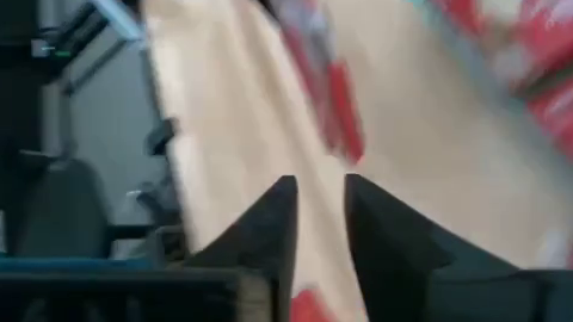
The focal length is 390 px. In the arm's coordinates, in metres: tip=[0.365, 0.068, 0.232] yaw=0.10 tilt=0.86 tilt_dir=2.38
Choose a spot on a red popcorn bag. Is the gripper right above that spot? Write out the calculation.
Red popcorn bag: pixel (299, 10)
Going straight down, the gripper lands at: (485, 213)
Gap right in the image ≈ -0.017 m
Gap up in the image ≈ 0.071 m
Image right, in the arm's axes = (cos(yaw), sin(yaw)) = (cos(0.10), sin(0.10)) = (0.995, 0.100)
Image up, in the arm's axes = (-sin(yaw), cos(yaw)) = (-0.100, 0.995)
Move = gap right × image right + gap up × image up = -0.017 × (0.995, 0.100) + 0.071 × (-0.100, 0.995) = (-0.024, 0.069) m
Target = tip + move = (0.365, 0.068) + (-0.024, 0.069) = (0.341, 0.137) m
Distance to move = √((-0.024)² + 0.069²) = 0.073 m
Lined up (within 0.02 m)? 0.073 ≥ 0.02, so no
